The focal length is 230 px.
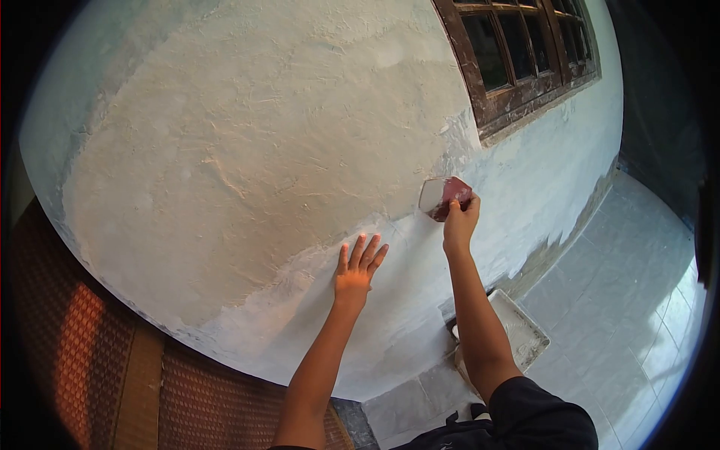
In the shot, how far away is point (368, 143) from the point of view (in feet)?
1.15

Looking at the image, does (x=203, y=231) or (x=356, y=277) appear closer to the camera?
(x=203, y=231)

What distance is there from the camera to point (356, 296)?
42.9cm

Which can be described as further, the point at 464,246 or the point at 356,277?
the point at 356,277

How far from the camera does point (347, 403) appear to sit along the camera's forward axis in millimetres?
1304

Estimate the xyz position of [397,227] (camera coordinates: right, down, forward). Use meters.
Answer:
(0.079, -0.007, 0.469)

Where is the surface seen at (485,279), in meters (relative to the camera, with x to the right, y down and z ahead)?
(0.477, 0.184, 0.764)

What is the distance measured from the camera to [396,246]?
49.7cm

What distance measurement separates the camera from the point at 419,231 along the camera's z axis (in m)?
0.50

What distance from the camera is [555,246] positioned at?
3.241 ft

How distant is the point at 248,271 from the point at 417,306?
51.6cm

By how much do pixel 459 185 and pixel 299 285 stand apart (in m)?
0.39

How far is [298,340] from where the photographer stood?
0.58 meters

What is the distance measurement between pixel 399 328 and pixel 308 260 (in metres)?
0.47

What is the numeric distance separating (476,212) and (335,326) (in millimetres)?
330

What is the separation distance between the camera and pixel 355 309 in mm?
418

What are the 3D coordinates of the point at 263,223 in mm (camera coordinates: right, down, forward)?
(-162, -12, 365)

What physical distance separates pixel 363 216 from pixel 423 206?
4.99 inches

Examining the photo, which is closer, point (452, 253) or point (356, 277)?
point (452, 253)

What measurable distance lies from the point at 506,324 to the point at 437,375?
0.62m

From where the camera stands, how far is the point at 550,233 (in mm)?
847
